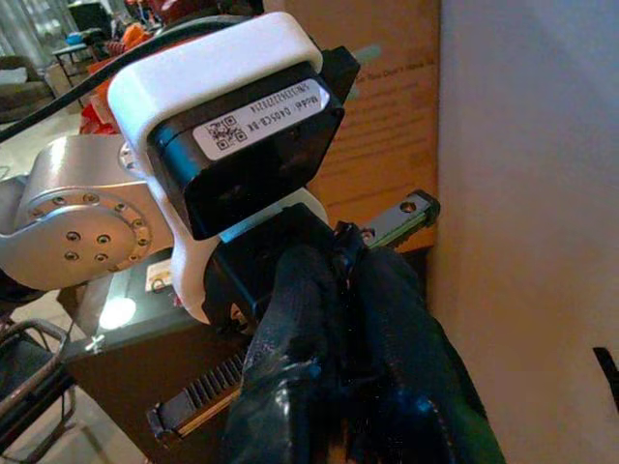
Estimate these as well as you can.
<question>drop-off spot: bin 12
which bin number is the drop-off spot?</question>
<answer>The drop-off spot is bin 12.</answer>
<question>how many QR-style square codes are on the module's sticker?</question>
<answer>Just one</answer>
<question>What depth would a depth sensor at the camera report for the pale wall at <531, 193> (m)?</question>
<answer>0.362 m</answer>
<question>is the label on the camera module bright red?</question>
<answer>No, the label is white or silver with dark print.</answer>
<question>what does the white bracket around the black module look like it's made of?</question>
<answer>It looks like it's made of plastic.</answer>
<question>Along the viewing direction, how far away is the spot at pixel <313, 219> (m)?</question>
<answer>0.133 m</answer>
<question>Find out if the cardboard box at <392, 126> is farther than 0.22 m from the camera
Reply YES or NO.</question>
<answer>YES</answer>
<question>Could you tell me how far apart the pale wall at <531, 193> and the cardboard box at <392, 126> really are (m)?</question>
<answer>0.176 m</answer>
